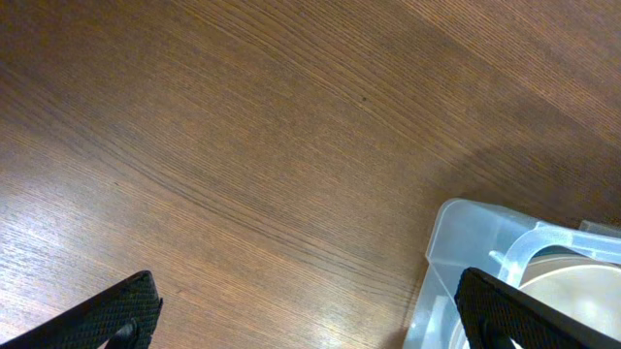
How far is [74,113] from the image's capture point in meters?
0.296

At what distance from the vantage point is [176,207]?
1.059 feet

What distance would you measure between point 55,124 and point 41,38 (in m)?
0.077

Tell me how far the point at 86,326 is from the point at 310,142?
10.43 inches

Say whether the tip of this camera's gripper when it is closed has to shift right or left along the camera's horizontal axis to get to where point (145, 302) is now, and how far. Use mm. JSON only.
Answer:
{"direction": "left", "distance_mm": 46}

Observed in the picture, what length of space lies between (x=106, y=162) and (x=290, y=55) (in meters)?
0.209

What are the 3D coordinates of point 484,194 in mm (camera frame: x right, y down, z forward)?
(190, 21, 344)

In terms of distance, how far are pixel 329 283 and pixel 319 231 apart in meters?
0.064

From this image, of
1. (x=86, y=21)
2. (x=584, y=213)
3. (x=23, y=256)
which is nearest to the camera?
(x=86, y=21)

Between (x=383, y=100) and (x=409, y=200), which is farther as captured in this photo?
(x=409, y=200)

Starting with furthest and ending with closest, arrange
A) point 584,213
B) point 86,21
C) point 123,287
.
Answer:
point 584,213 → point 86,21 → point 123,287

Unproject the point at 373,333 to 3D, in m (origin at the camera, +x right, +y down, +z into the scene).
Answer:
(0.073, 0.187, 0.372)

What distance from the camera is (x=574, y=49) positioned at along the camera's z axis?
0.318m

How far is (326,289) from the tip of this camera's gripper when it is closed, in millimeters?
277

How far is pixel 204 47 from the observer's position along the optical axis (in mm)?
292

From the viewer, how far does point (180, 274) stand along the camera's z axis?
0.339 metres

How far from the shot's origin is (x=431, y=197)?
0.341 m

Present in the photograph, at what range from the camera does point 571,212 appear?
1.172ft

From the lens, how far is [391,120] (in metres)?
0.320

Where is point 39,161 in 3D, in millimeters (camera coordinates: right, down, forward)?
(-265, -14, 303)

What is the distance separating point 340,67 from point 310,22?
4.9 centimetres

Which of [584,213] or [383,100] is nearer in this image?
[383,100]

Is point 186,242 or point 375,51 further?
point 186,242

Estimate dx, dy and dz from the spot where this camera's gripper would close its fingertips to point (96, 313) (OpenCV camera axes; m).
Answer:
(-0.046, -0.003, -0.027)

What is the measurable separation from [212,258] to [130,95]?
182 millimetres

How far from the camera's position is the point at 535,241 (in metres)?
0.208

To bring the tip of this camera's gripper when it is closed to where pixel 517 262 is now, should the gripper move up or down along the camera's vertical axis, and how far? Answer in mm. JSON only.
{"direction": "down", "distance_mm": 25}
